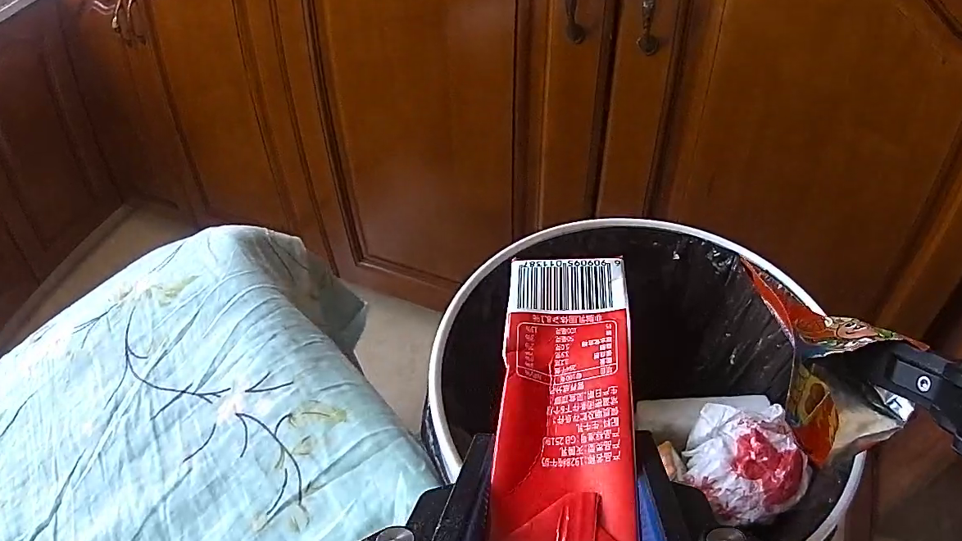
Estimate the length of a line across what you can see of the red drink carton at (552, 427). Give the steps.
Actual size ≈ 3.0 cm
Opposite edges: (495, 430), (633, 424)
Apparent size = √((633 - 495)² + (430 - 424)²) = 138 px
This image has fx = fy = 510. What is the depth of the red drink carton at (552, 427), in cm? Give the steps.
Depth = focal length × actual size / apparent size = 510 × 3.0 / 138 = 11.1 cm
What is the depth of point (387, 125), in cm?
58.8
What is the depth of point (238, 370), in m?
0.223
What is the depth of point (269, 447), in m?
0.200
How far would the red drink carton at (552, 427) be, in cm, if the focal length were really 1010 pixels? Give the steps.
Depth = focal length × actual size / apparent size = 1010 × 3.0 / 138 = 22.0 cm
